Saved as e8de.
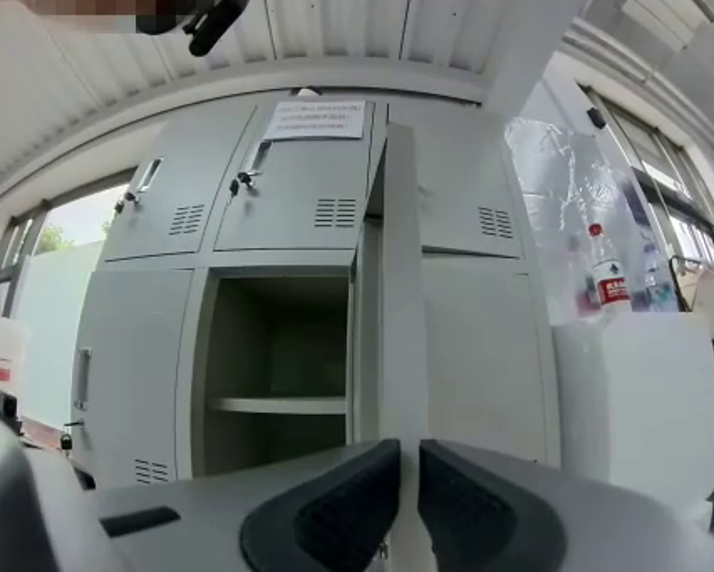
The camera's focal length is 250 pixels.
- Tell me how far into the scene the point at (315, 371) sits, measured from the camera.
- 73.4 cm
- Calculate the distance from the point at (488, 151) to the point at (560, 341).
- 43.7 cm
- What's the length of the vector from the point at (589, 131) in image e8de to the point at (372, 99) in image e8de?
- 194.4 cm
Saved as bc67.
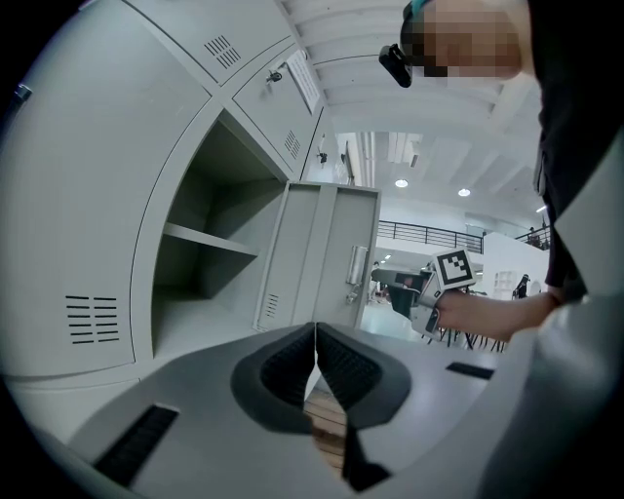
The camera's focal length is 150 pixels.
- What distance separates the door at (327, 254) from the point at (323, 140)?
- 48.8 cm
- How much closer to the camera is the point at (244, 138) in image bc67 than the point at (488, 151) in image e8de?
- 25.3 cm
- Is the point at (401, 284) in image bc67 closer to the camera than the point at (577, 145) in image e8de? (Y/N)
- Y
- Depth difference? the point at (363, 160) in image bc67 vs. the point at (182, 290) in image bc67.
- 390.1 cm
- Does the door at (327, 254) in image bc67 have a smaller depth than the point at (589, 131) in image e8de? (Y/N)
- Y
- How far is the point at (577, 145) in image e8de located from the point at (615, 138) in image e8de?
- 173.7 cm
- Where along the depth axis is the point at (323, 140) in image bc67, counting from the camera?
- 52.0 cm
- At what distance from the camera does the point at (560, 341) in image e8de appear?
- 33.7 cm
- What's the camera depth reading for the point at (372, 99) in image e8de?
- 57.7 cm
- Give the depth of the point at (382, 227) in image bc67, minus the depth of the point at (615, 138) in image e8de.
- 470.9 cm
